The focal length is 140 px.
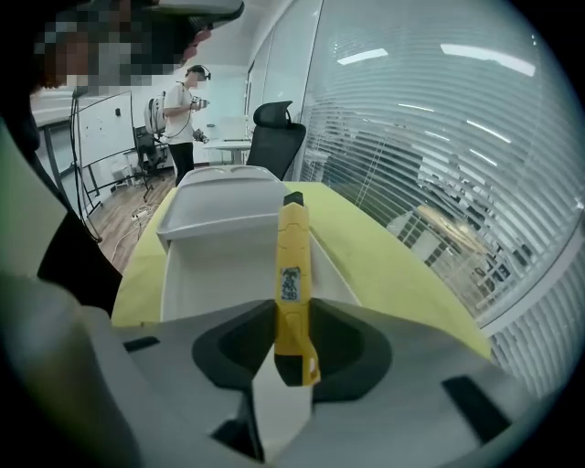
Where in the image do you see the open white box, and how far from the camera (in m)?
(215, 274), 0.167 m

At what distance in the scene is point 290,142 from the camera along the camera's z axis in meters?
0.66

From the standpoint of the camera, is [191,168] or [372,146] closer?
[372,146]

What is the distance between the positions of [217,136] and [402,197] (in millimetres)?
3601

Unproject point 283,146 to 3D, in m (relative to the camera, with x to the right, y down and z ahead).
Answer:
(-0.060, -0.471, 0.689)

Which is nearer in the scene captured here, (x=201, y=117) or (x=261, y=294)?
(x=261, y=294)

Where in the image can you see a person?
(183, 114)

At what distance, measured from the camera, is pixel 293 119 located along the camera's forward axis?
693mm

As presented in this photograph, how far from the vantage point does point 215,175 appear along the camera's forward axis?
240 mm

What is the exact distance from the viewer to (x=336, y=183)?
0.55 metres

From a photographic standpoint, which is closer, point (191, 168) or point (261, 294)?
point (261, 294)

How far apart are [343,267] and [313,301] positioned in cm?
14.5

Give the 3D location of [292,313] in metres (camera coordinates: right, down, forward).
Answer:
(-0.002, 0.065, 0.099)

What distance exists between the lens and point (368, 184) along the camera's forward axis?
42.0 cm

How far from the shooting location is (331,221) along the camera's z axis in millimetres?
338

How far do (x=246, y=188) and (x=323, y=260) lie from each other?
0.17 meters

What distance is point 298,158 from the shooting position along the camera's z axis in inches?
30.82

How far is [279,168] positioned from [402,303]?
2.588 ft

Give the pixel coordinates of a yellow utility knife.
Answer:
(290, 274)

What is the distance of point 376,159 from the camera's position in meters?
0.38
